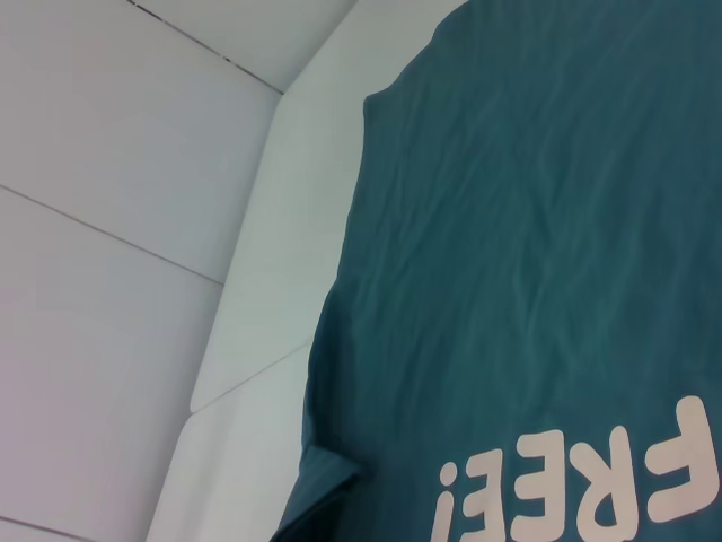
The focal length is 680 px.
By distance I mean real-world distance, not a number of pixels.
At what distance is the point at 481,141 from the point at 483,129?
0.041ft

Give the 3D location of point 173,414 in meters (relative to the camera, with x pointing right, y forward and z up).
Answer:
(-0.265, 0.937, -0.191)

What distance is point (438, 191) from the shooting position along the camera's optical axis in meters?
0.56

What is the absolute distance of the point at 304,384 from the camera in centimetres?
62.4

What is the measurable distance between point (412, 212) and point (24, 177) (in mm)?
608

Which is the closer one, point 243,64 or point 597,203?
point 597,203

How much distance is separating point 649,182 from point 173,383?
0.75m

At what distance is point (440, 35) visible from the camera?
26.42 inches

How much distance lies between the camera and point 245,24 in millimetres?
1072

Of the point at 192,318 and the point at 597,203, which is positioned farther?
the point at 192,318

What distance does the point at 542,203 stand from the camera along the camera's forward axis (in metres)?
0.43

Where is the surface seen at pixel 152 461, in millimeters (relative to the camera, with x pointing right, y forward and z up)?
(-282, 905, -245)

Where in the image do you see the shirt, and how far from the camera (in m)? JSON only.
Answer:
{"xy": [542, 226], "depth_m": 0.422}

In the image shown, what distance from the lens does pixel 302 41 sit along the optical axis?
1.10 metres

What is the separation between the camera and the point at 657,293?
1.060ft

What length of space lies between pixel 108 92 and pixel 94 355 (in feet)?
1.29

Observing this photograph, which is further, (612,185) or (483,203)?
(483,203)

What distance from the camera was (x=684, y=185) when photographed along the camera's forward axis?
0.34m
